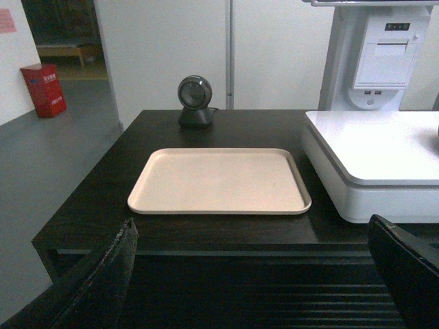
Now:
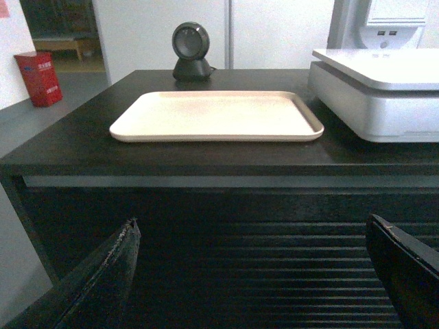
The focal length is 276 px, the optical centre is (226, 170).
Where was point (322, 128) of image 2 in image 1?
[309, 202]
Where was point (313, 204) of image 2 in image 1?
[300, 272]
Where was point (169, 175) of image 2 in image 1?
[180, 249]
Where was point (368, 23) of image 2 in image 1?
[354, 86]
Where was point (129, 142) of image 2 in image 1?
[145, 214]
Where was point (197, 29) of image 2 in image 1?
[200, 82]
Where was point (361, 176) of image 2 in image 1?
[339, 252]
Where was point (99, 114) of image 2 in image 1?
[114, 173]
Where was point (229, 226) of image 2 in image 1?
[229, 288]
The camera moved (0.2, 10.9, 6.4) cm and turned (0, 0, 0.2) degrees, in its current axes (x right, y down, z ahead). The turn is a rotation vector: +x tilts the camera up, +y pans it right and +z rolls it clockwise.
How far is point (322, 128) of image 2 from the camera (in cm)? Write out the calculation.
Match in image 1: (309, 202)
Lens distortion: small
Without the rotation = (309, 202) rotated by (0, 0, -0.2) degrees = (309, 202)
Parallax in y = 202 - 128 = 74 px
Pixels from centre = 202 - 170 = 32 px
Depth = (focal length * move down - pixels from centre * move ahead) / parallax = (276 * 10.9 - 32 * 6.4) / 74 = (3008.4 - 204.8) / 74 = 2803.6 / 74 = 37.9 cm
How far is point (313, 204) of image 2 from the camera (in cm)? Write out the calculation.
Match in image 1: (300, 272)
Lens distortion: small
Without the rotation = (300, 272) rotated by (0, 0, -0.2) degrees = (300, 272)
Parallax in y = 272 - 204 = 68 px
Pixels from centre = 272 - 170 = 102 px
Depth = (focal length * move down - pixels from centre * move ahead) / parallax = (276 * 10.9 - 102 * 6.4) / 68 = (3008.4 - 652.8) / 68 = 2355.6 / 68 = 34.6 cm
